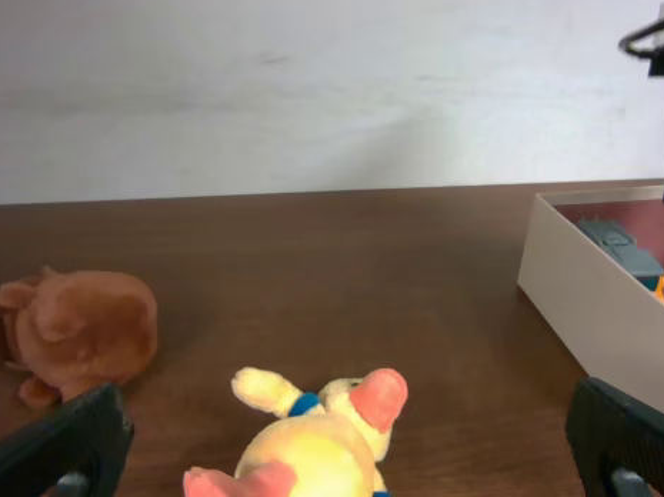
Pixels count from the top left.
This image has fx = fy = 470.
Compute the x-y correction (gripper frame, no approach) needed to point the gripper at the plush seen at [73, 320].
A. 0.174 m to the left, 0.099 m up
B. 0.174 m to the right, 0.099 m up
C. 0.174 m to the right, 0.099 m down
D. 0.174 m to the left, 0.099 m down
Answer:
D
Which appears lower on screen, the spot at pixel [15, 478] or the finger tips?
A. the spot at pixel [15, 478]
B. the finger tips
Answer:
A
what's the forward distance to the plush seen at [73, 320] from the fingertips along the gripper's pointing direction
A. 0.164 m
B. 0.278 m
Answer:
A
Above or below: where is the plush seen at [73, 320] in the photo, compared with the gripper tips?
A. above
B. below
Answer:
A
